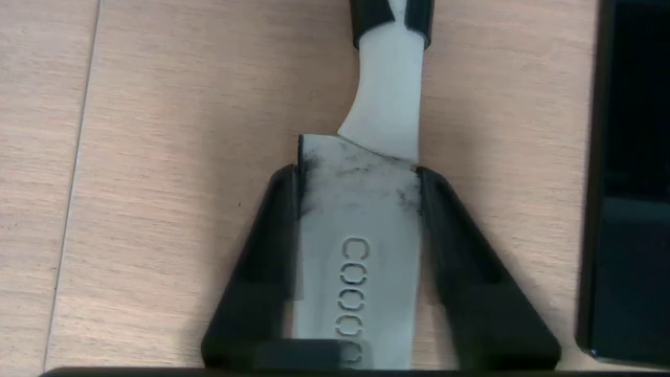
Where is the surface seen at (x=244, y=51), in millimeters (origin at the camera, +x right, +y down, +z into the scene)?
(-40, -61, 154)

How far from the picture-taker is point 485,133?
15.2 centimetres

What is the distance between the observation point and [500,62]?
0.508 feet

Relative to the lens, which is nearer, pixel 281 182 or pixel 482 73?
pixel 281 182

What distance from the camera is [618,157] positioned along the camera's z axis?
5.90 inches

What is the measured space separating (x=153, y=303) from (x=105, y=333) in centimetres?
2.3

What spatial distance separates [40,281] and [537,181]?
0.720 feet

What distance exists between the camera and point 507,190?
151mm

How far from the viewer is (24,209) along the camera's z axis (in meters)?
0.146

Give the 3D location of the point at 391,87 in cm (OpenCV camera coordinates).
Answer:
(2.3, -3.9, 13.3)

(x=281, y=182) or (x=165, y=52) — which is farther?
(x=165, y=52)

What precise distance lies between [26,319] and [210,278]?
78 mm

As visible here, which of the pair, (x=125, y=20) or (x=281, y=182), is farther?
(x=125, y=20)

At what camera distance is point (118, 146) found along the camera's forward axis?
0.489ft

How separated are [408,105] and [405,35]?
2.8 centimetres

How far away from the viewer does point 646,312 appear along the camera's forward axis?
0.145 meters

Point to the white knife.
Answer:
(369,226)

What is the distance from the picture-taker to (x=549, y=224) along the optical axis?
0.494ft
